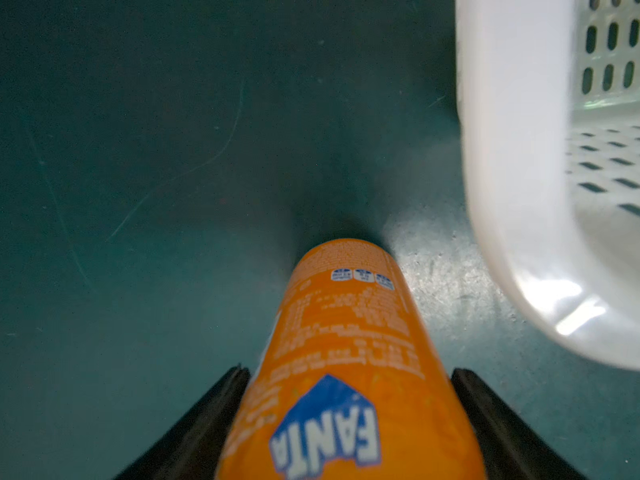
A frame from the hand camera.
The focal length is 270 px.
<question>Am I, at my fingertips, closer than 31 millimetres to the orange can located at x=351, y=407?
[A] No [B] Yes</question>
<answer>[A]</answer>
